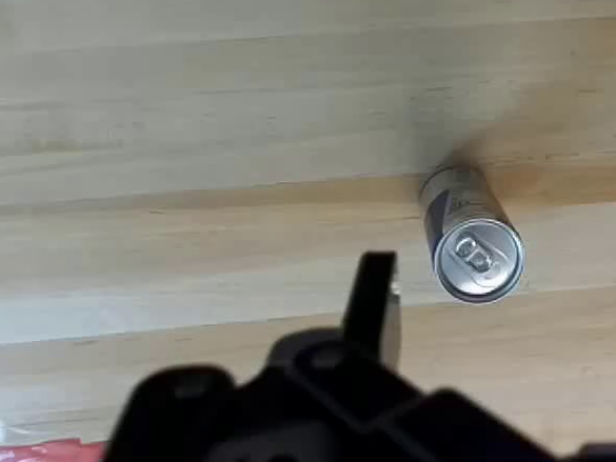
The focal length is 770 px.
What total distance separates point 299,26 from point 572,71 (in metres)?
0.190

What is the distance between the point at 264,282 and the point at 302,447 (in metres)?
0.463

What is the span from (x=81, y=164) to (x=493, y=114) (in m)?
0.284

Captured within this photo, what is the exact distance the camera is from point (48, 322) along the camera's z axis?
0.604 meters

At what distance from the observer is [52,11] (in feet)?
1.749

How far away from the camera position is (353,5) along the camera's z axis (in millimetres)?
514

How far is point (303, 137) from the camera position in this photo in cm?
54.5

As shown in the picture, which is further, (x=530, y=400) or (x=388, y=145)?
(x=530, y=400)

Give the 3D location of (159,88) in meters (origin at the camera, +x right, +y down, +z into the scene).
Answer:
(-0.097, -0.096, 0.543)

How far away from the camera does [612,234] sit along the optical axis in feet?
1.801

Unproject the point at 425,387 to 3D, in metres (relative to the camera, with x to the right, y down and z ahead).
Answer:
(0.092, 0.123, 0.601)

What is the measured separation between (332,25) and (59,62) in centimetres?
17.9

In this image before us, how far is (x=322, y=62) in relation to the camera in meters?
0.528

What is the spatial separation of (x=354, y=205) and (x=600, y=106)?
190mm

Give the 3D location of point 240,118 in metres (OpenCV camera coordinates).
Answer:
(-0.044, -0.077, 0.545)

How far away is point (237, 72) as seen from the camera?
53.5cm

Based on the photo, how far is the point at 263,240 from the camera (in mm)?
572

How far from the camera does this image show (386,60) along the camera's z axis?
1.718 ft

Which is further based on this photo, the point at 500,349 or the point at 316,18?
the point at 500,349

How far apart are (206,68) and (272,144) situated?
0.066 metres
